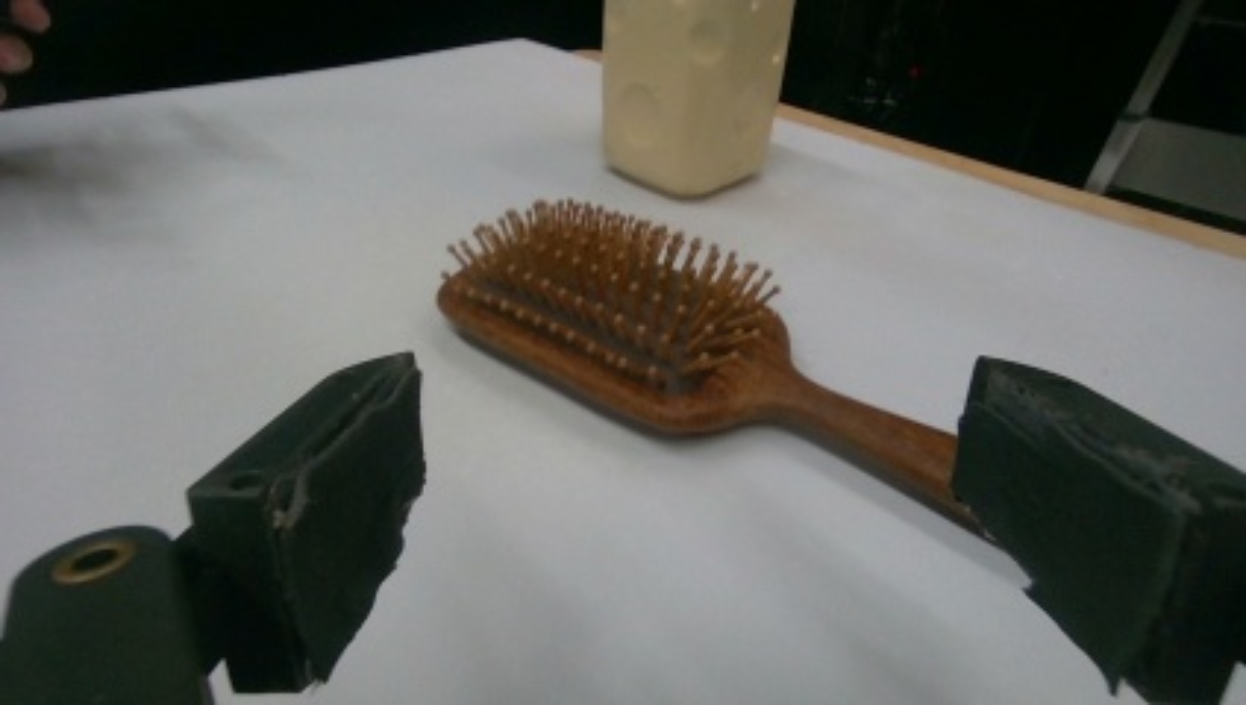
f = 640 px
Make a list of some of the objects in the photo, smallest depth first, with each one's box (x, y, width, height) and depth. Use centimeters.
1. brown wooden hairbrush: [438, 200, 532, 320]; 21.2 cm
2. pale yellow container: [602, 0, 191, 197]; 31.9 cm

